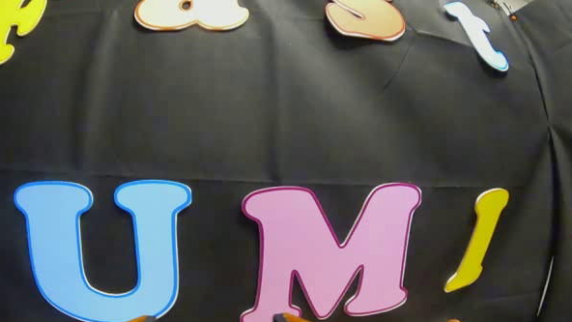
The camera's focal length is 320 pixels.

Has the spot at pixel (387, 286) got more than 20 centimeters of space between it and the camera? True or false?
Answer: true
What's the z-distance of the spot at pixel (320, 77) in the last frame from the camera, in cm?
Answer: 56.2 centimeters
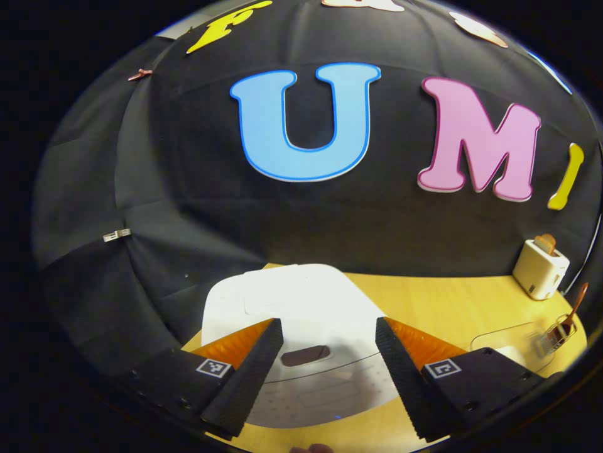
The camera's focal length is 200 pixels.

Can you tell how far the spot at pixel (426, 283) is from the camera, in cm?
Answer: 49.6 centimeters
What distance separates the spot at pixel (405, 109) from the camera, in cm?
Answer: 29.1 centimeters
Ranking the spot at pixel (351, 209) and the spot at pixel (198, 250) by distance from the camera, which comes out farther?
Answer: the spot at pixel (198, 250)
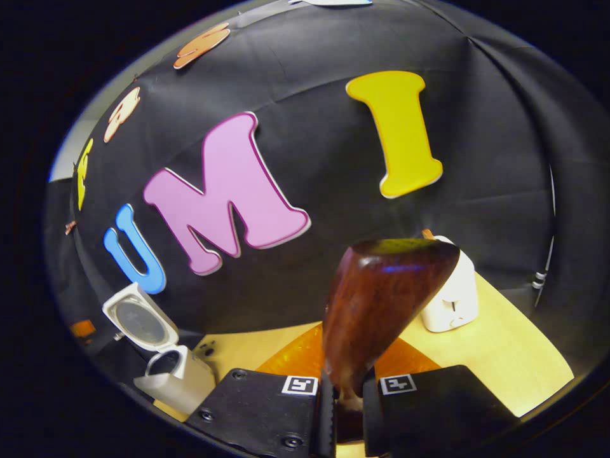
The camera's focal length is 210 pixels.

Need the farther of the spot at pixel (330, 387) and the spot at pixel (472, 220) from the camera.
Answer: the spot at pixel (472, 220)
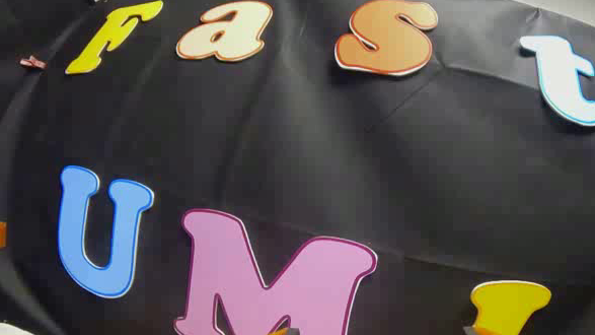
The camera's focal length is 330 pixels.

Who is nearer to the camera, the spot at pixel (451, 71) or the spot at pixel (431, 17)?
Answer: the spot at pixel (451, 71)
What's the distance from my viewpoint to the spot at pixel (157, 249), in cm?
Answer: 57.1 centimeters
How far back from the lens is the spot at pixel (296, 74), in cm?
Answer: 63.9 centimeters
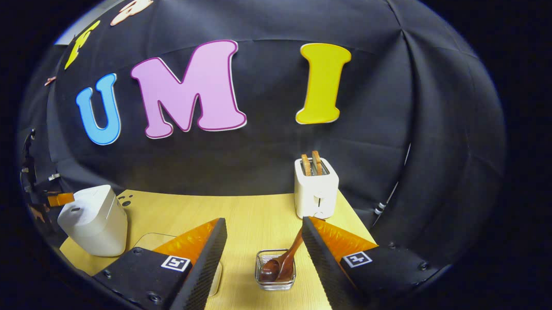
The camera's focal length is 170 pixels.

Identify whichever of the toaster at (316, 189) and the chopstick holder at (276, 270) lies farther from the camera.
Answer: the toaster
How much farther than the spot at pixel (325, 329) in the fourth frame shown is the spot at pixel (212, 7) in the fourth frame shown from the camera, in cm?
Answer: 26.7 centimeters
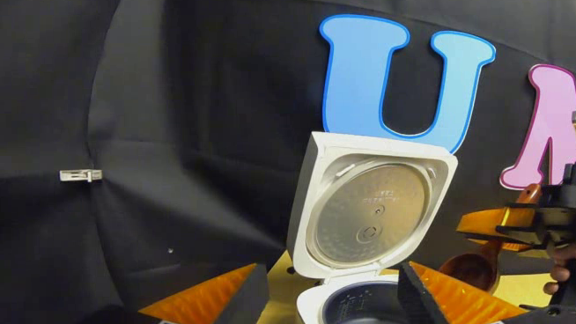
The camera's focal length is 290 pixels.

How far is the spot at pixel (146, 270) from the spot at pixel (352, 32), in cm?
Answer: 79.0 centimeters
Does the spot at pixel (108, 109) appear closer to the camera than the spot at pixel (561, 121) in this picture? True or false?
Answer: false
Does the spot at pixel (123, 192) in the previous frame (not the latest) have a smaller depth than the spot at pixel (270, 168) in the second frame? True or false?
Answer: false
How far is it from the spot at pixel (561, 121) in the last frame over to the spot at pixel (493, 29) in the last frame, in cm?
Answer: 26.9 centimeters
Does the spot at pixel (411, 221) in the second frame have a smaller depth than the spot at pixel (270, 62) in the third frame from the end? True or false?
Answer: true
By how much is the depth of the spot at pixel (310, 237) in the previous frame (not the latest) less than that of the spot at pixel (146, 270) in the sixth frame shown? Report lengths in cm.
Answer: 51.3 centimeters
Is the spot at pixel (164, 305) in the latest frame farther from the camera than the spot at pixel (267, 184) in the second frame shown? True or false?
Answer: false
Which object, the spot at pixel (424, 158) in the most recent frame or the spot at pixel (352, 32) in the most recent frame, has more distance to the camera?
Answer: the spot at pixel (352, 32) in the most recent frame
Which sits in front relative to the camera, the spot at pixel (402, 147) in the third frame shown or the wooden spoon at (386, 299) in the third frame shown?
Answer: the wooden spoon at (386, 299) in the third frame shown
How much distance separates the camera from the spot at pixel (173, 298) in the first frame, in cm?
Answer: 45.6 centimeters
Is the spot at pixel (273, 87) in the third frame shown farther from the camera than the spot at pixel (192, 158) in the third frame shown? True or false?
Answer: false
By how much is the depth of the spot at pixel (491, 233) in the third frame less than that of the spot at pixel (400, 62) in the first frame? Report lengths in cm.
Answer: 26.7 centimeters
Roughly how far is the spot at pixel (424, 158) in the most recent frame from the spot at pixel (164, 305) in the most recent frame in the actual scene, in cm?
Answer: 35.5 centimeters
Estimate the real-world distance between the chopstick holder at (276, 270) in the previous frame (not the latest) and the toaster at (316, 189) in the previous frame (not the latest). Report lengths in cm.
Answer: 26.6 centimeters
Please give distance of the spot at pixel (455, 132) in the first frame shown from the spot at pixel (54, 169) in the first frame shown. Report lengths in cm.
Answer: 76.2 centimeters
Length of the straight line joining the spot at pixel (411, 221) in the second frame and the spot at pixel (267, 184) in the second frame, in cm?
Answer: 35.7 centimeters
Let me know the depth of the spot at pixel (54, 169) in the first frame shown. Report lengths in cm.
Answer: 42.3 centimeters
